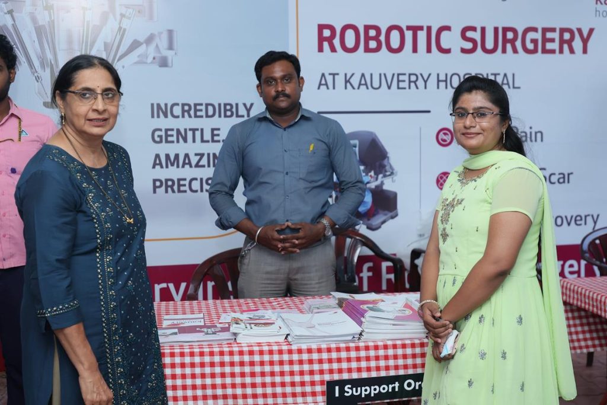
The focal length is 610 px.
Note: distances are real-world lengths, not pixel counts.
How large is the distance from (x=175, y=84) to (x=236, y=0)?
2.17ft

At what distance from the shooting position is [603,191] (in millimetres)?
4469

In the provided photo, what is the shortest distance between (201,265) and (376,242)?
150 centimetres

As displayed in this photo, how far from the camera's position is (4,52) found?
8.09ft

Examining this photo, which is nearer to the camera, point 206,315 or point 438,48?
point 206,315

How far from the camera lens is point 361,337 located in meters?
2.13

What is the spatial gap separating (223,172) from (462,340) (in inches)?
66.8

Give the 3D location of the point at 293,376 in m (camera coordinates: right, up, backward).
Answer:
(-0.03, -0.58, -2.05)

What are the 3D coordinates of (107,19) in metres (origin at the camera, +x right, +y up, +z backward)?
(-1.20, 1.12, -3.76)

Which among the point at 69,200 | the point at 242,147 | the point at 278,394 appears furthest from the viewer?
the point at 242,147

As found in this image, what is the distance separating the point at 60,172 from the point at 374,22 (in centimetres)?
299

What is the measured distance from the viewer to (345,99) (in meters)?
4.07

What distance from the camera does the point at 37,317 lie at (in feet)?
5.04

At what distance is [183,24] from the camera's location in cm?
384

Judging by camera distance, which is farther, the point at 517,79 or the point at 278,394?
the point at 517,79

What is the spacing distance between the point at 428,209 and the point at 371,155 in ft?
1.84

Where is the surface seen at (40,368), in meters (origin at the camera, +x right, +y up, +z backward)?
(-0.68, -0.43, -1.58)

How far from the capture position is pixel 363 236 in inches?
153

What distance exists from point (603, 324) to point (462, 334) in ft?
4.98

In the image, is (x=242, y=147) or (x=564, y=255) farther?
(x=564, y=255)

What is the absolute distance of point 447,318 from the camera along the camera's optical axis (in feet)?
6.12

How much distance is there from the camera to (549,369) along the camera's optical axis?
180 centimetres

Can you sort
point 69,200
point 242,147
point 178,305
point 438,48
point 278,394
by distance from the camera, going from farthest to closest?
point 438,48 → point 242,147 → point 178,305 → point 278,394 → point 69,200
